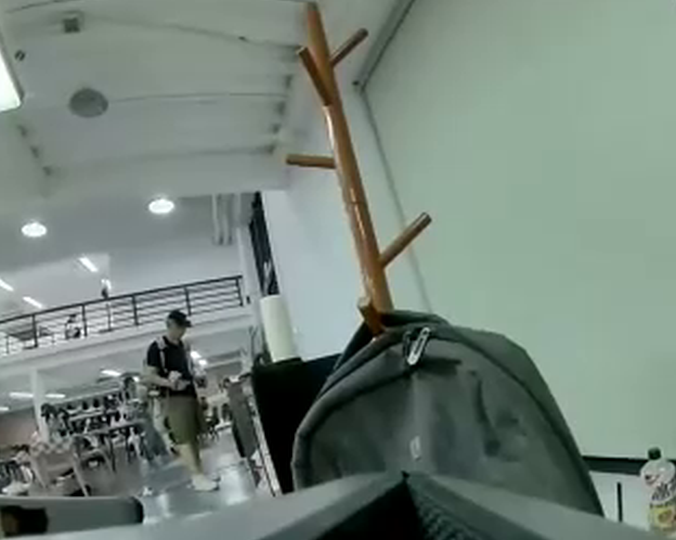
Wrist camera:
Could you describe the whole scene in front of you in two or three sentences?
A dark grey bag hangs in the foreground from a wooden stand with several pegs, next to a pale wall. Behind it, a person in a cap, dark top and shorts stands in a large bright hall with tables and chairs. A railed upper level runs along the back of the hall.
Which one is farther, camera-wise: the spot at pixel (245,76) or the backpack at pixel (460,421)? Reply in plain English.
Comparing the spot at pixel (245,76) with the backpack at pixel (460,421), the object at greater depth is the spot at pixel (245,76).
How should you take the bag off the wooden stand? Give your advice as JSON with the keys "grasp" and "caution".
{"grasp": "hold the bag securely near its top and lift it clear of the peg", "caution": "move slowly so the wooden stand does not tip over"}
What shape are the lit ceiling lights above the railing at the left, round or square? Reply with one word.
Round
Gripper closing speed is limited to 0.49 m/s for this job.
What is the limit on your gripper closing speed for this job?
0.49 m/s
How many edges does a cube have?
A cube has twelve edges.
